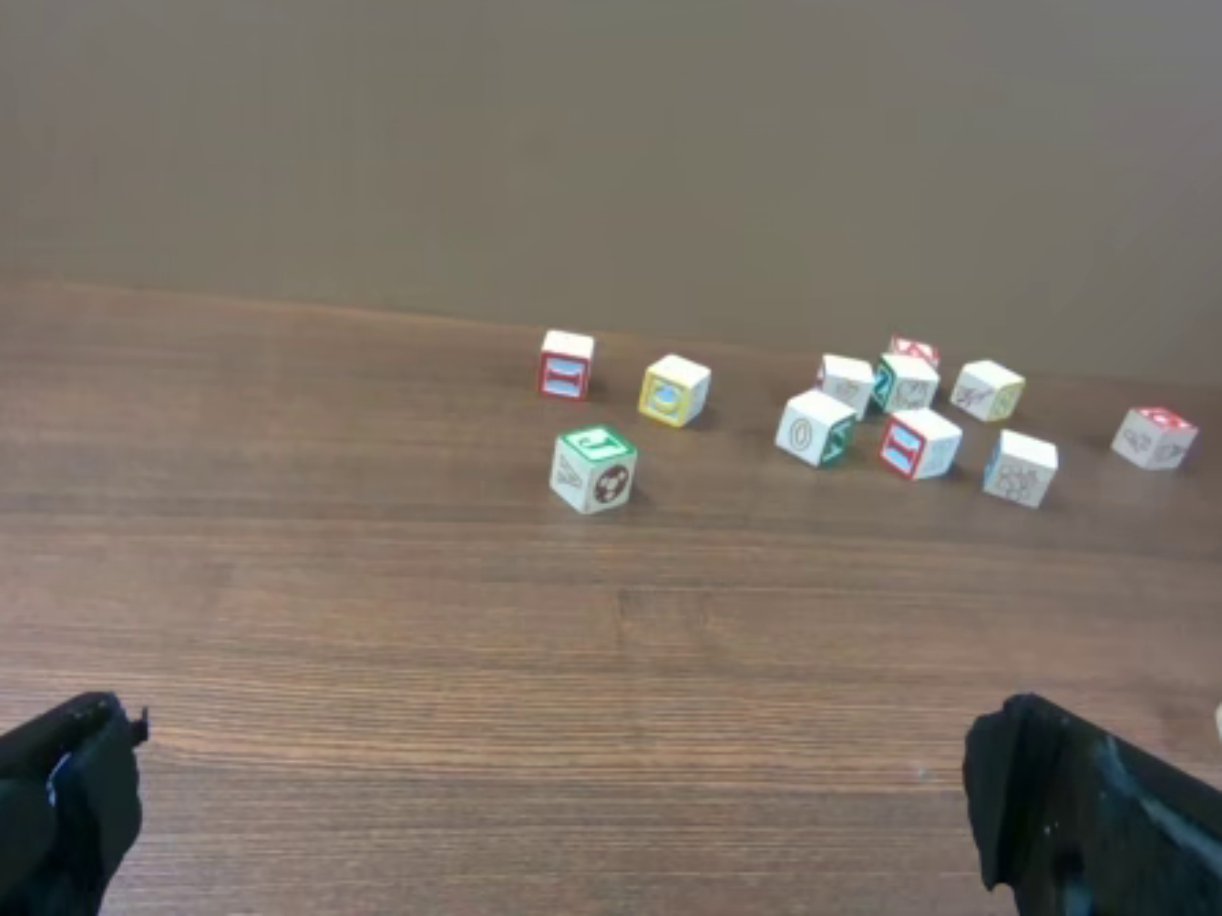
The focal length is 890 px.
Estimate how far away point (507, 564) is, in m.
0.393
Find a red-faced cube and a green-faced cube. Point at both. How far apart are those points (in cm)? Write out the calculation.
Red-faced cube: at (1155, 436), depth ≈ 55.4 cm
Green-faced cube: at (597, 455), depth ≈ 42.6 cm
Offset in the image plane ≈ 35.6 cm
Depth offset = 55.4 − 42.6 = 12.8 cm
Distance = √(offset in the image plane² + depth offset²) = √(35.6² + 12.8²) = 37.8 cm
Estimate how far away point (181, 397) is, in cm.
47.5
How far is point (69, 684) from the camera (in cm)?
30.2
